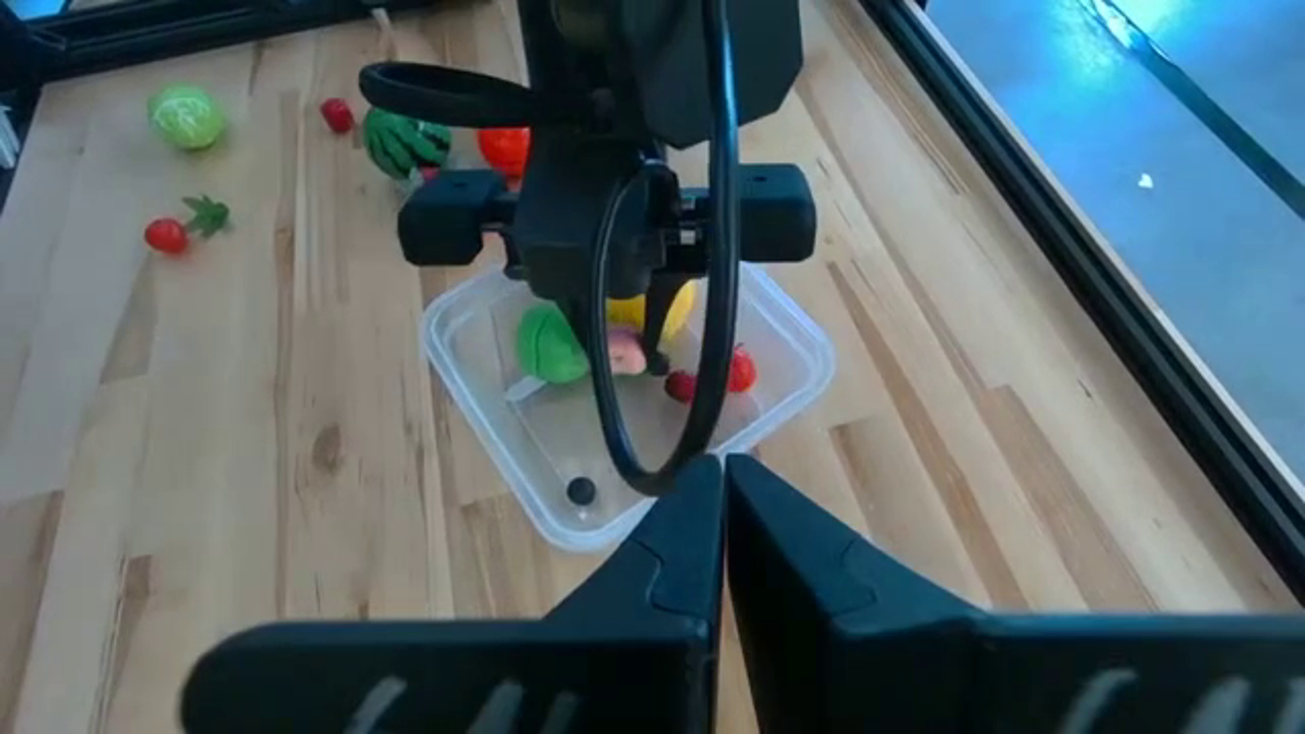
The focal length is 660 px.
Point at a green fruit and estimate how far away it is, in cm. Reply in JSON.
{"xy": [188, 119], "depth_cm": 50.9}
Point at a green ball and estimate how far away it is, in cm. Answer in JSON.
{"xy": [551, 353], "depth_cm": 37.7}
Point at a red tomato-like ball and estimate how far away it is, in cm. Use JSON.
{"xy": [510, 143], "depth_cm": 47.2}
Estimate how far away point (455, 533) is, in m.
0.365
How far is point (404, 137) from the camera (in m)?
0.457
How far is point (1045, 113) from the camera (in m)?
1.780
